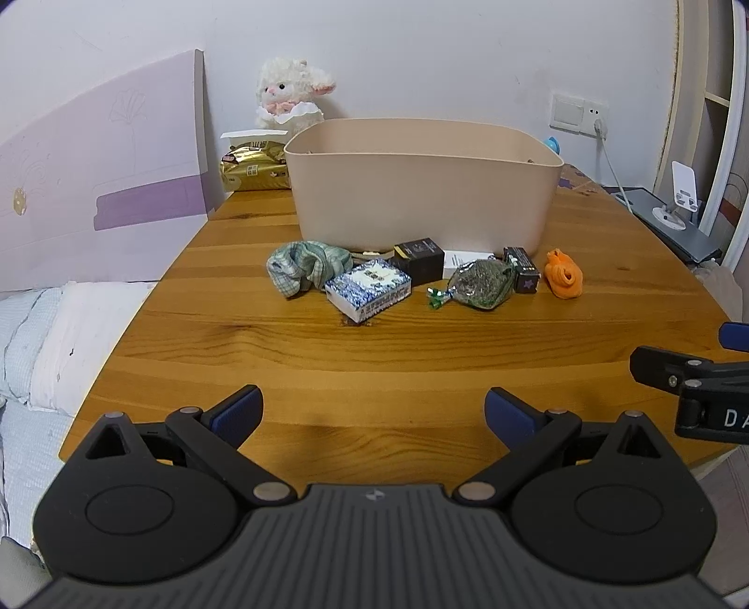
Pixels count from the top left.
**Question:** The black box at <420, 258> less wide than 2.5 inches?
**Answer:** yes

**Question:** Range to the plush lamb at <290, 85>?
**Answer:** The plush lamb at <290, 85> sits 54.9 centimetres from the camera.

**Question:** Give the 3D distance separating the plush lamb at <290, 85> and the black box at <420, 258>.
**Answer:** The straight-line distance between the plush lamb at <290, 85> and the black box at <420, 258> is 47.7 centimetres.

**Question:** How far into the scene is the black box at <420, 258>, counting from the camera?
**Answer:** Along the camera's viewing axis, the black box at <420, 258> is 32.4 centimetres out.

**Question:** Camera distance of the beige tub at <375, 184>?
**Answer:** The distance from the camera to the beige tub at <375, 184> is 31.9 centimetres.

